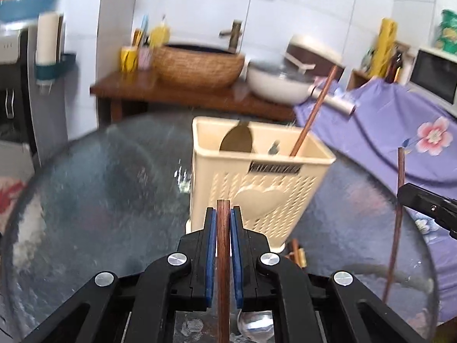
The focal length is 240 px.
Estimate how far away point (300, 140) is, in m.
0.271
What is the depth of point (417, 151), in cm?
66.3
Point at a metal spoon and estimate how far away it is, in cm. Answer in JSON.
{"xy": [257, 323], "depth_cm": 19.1}
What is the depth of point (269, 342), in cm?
18.8
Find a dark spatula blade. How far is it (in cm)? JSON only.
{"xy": [236, 140], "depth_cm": 26.2}
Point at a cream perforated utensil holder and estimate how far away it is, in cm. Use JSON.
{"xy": [255, 179], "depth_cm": 22.0}
